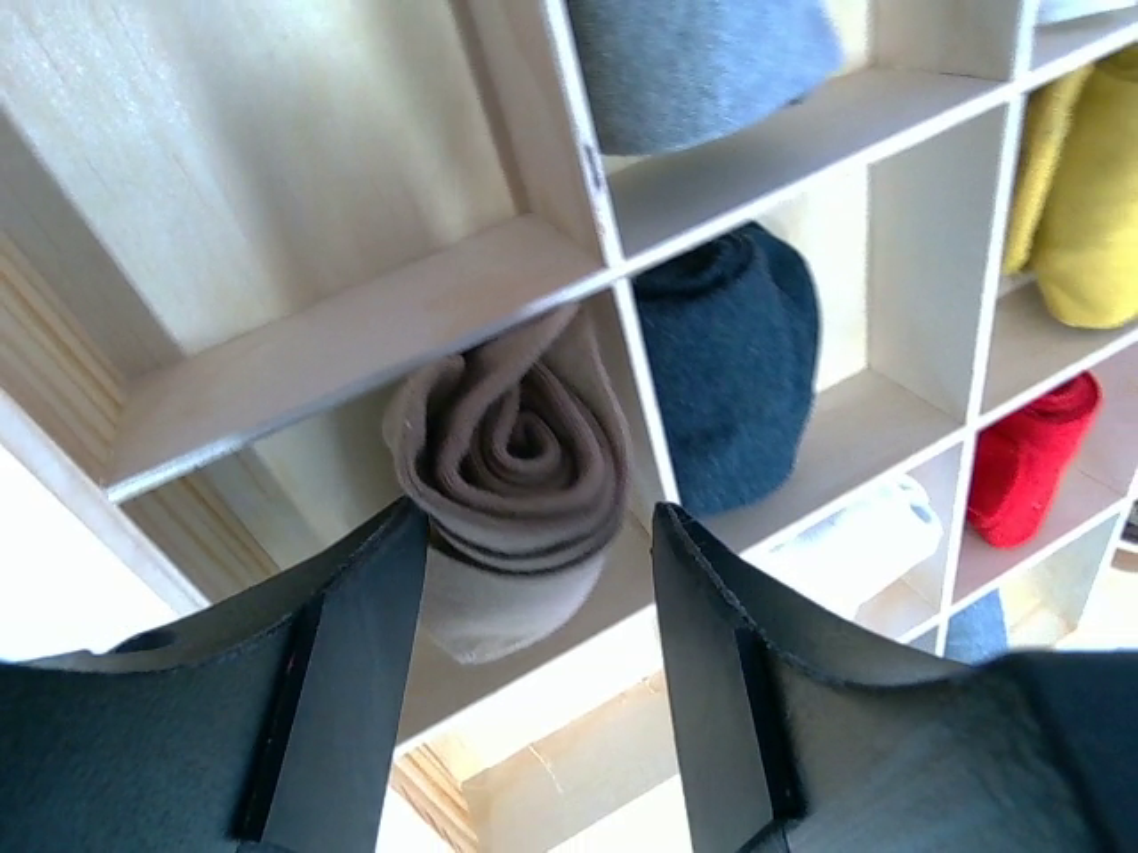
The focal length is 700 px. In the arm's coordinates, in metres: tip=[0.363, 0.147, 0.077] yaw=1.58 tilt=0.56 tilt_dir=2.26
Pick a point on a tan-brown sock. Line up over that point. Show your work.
Tan-brown sock: at (516, 477)
Going straight down, the gripper lands at: (538, 513)
Offset right in the picture ~ -0.003 m
Offset up in the picture ~ 0.008 m
Picture right, in the arm's axes = (cos(yaw), sin(yaw)) = (cos(1.58), sin(1.58)) = (-0.009, 1.000)
Picture up, in the arm's axes = (-sin(yaw), cos(yaw)) = (-1.000, -0.009)
Move = offset right * picture right + offset up * picture up = -0.003 * (-0.009, 1.000) + 0.008 * (-1.000, -0.009) = (-0.008, -0.003) m
Goal = tip + move = (0.363, 0.147) + (-0.008, -0.003) = (0.355, 0.144) m
Distance to move = sqrt((-0.008)**2 + (-0.003)**2) = 0.009 m
Lined up already (within 0.02 m)? 0.009 < 0.02, so yes
